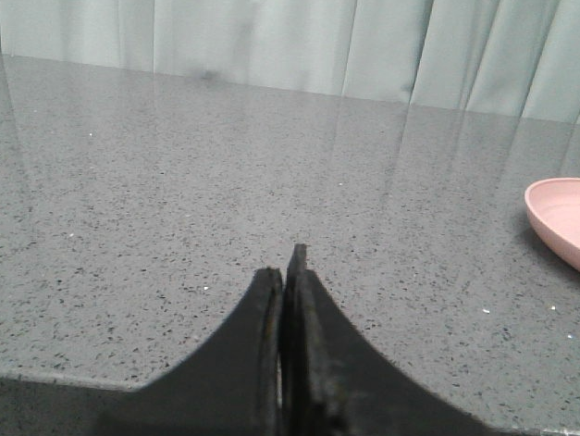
How much is the distance from the spot at (376, 44) to the spot at (109, 222)?
A: 10.6 inches
B: 22.3 inches
B
Is the spot at (109, 222) more distant from the camera than 6 inches?
A: No
B: Yes
B
Let me know the depth of the spot at (95, 355).
A: 8.0 inches
B: 4.9 inches
A
